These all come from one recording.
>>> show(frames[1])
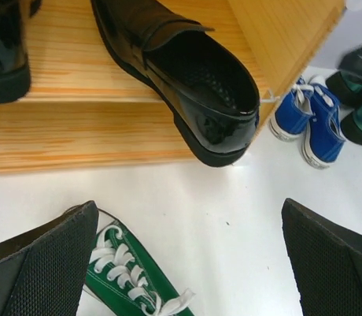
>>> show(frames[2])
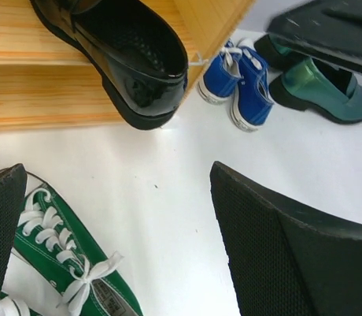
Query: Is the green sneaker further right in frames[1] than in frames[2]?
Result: yes
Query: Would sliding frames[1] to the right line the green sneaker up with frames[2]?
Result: no
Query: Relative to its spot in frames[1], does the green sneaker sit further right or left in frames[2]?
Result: left
